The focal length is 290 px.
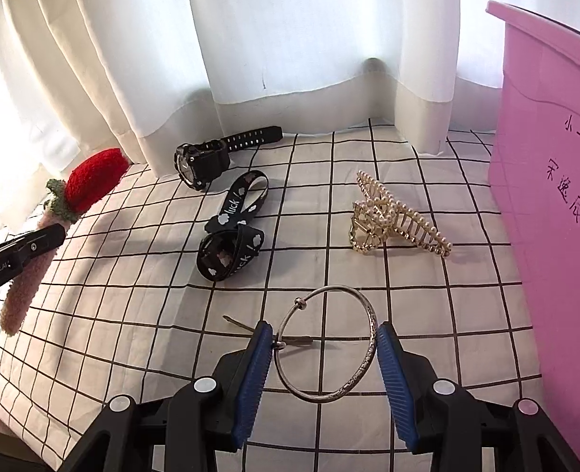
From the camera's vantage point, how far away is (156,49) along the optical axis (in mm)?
276

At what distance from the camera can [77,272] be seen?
0.969 ft

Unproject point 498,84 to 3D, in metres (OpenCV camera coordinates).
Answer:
(0.237, -0.189, 0.248)

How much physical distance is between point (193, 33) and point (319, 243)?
0.288 meters

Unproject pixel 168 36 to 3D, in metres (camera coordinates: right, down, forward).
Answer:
(-0.155, -0.243, 0.274)

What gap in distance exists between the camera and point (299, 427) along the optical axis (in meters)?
0.155

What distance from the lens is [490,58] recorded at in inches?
8.98

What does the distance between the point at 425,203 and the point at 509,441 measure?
23.0 cm

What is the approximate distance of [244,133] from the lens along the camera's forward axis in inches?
13.72

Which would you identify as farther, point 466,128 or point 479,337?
point 466,128

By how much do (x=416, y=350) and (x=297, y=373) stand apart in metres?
0.081

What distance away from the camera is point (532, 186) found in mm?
148

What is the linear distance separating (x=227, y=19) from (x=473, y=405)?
318mm

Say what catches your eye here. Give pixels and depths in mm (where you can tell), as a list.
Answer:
- black printed strap [232,234]: 229 mm
- black watch [201,160]: 291 mm
- checked cloth [133,320]: 231 mm
- silver bangle [351,386]

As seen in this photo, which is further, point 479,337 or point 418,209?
point 418,209

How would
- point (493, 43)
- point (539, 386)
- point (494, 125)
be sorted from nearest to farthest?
1. point (539, 386)
2. point (493, 43)
3. point (494, 125)

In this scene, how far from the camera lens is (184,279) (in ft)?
0.810

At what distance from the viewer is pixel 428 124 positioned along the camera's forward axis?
25.8 centimetres
